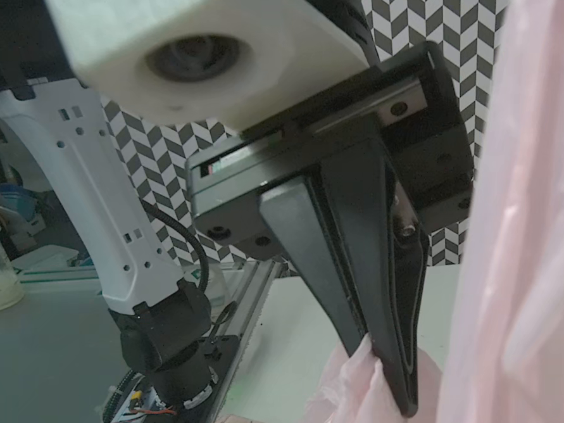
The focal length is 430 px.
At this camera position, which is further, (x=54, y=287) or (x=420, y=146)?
(x=54, y=287)

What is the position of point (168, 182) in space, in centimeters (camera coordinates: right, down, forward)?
(-18.0, -3.8, 81.6)

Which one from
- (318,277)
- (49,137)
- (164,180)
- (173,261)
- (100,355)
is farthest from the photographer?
(164,180)

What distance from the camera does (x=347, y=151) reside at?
0.142 meters

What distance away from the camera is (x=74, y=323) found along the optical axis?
0.780 metres

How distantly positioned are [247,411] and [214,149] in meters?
0.422

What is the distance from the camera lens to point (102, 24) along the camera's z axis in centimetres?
8.0

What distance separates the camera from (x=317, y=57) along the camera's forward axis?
0.451ft

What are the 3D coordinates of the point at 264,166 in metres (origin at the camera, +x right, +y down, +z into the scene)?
(-0.004, -0.014, 0.155)

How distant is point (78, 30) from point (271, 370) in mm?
535

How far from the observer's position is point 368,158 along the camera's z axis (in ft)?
0.454

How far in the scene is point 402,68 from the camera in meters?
0.147

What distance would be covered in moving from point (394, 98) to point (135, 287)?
36.7cm

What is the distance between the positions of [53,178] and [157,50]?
0.358 metres

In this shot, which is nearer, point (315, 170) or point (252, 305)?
point (315, 170)

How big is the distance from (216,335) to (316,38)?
0.566 meters

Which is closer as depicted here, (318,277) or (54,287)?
(318,277)

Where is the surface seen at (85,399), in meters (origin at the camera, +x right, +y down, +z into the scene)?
(-0.244, 0.232, 0.604)

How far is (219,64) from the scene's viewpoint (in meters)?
0.101

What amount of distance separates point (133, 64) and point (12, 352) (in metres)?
0.783

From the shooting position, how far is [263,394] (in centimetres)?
53.2

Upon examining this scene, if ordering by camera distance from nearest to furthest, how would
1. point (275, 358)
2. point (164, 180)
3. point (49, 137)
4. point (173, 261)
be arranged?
1. point (49, 137)
2. point (173, 261)
3. point (275, 358)
4. point (164, 180)

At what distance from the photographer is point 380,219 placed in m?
0.133
